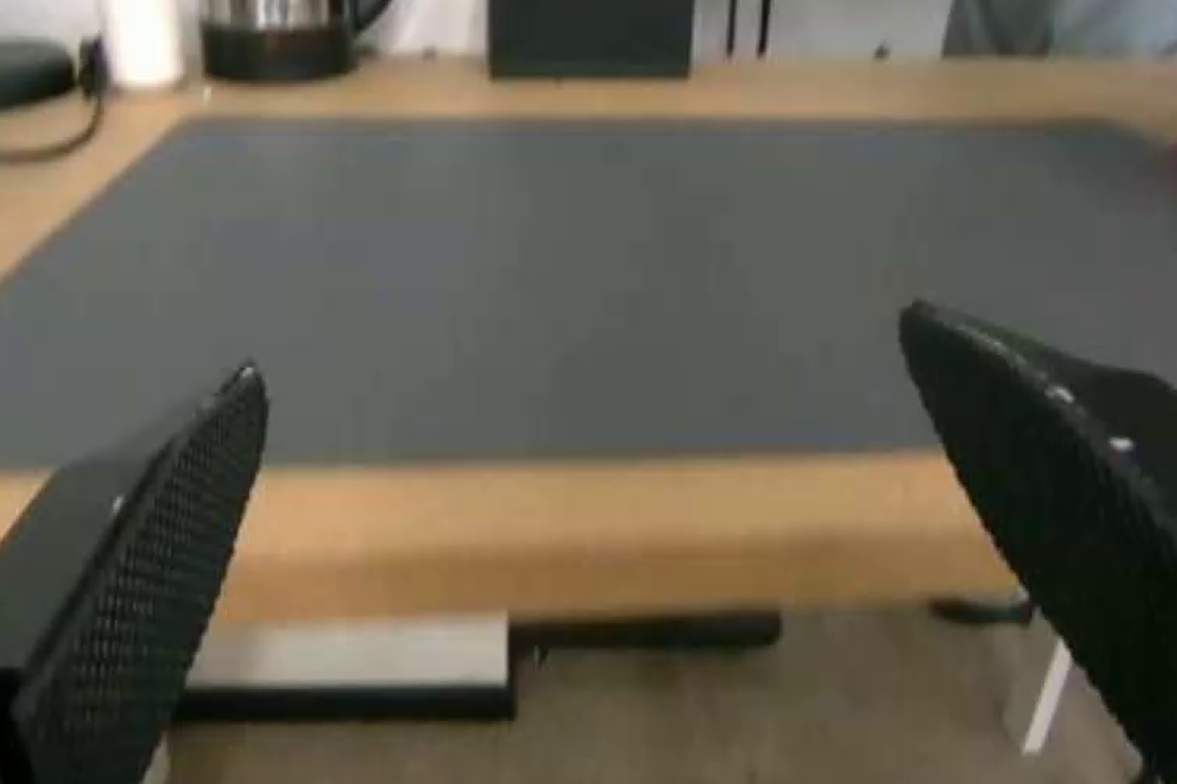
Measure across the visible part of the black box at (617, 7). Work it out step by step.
True size ≈ 19.8 cm
Opposite edges: (488, 7), (693, 7)
Size in the image = 693 - 488 = 205 px
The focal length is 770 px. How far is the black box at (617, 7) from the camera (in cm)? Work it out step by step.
Distance from the camera = focal length × true size / size in the image = 770 × 19.8 / 205 = 74.4 cm
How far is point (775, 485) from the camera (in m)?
0.25
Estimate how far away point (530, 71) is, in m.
0.74
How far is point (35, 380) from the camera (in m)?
0.29
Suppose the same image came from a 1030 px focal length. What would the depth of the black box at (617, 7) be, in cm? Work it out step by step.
Distance from the camera = focal length × true size / size in the image = 1030 × 19.8 / 205 = 99.5 cm
